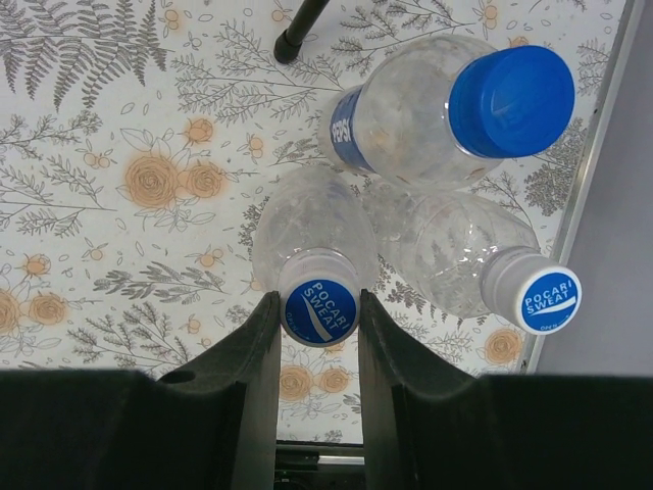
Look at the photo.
Would cropping away the left half of the photo leave the cap at (511,99) in it? Answer: yes
Bucketing x into two bins where bin 0 is the right half, which does the cap at (511,99) fall in, column 1 or column 0? Answer: column 0
